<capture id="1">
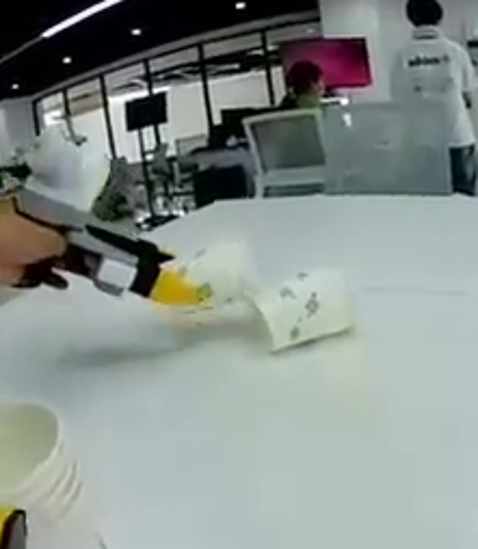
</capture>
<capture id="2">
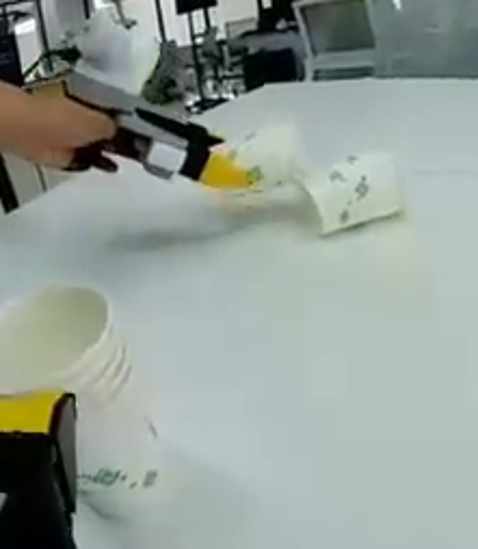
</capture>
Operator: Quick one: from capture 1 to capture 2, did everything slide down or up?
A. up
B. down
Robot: A
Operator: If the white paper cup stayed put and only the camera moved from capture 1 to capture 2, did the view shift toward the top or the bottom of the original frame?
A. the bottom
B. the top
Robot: A
